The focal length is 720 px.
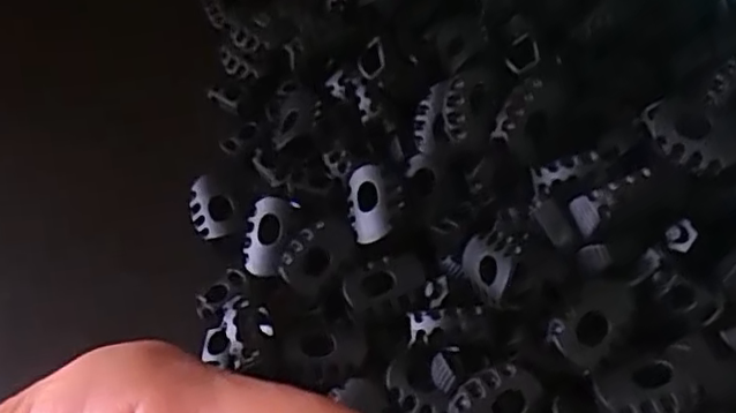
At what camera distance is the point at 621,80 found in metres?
0.187

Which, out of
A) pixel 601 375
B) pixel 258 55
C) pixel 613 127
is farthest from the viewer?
pixel 258 55

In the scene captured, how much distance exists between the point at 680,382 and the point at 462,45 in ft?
0.320

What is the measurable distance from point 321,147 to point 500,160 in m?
0.049

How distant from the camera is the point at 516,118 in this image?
0.176m

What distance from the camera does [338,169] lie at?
197mm

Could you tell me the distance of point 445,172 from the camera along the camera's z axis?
18.8 cm

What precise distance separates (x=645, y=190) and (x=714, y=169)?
16 mm

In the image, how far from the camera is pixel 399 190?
185mm

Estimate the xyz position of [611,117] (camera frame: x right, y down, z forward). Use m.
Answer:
(0.062, -0.023, 0.182)

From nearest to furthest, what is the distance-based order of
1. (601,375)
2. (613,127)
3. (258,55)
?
(601,375), (613,127), (258,55)

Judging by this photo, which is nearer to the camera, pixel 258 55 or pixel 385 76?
pixel 385 76

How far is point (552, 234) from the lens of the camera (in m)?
0.172

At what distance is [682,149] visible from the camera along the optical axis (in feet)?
0.547

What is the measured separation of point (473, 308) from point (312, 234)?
0.152 ft

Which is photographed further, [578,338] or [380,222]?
[380,222]

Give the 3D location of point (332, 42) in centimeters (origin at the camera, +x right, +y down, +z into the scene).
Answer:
(-1.0, -4.8, 20.9)

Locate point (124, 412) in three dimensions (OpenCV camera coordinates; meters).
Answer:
(-0.039, 0.033, 0.115)

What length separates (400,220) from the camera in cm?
18.3

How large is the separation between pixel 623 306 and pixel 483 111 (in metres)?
0.058

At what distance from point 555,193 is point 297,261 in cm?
6.6

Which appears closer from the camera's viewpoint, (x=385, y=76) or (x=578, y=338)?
(x=578, y=338)

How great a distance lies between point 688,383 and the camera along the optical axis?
0.150m
